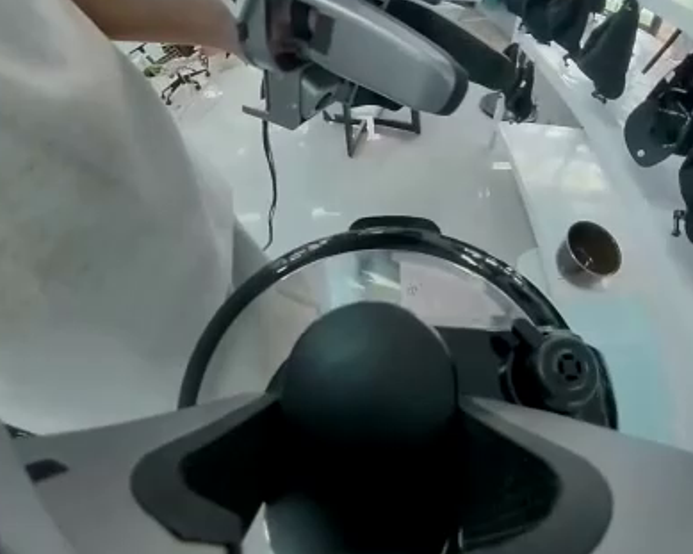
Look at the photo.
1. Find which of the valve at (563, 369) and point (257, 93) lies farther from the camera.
point (257, 93)
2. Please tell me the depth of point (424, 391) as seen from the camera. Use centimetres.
9.2cm
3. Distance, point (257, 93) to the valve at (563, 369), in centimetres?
283.6cm
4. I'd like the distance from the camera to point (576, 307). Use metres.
0.683m
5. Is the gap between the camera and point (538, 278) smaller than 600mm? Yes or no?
no
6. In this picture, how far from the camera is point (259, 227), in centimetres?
137.4cm
